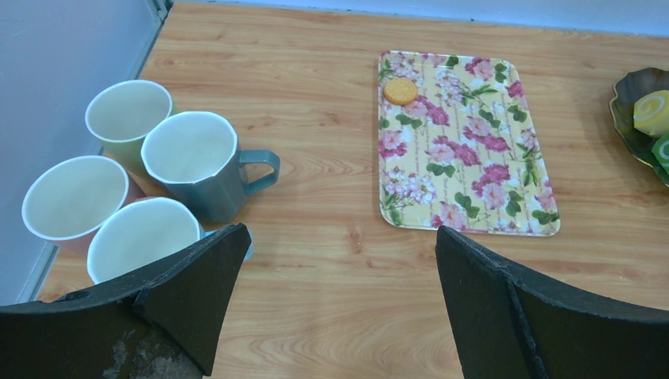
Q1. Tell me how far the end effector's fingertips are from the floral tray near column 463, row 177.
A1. The fingertips are 325 mm from the floral tray near column 463, row 177.

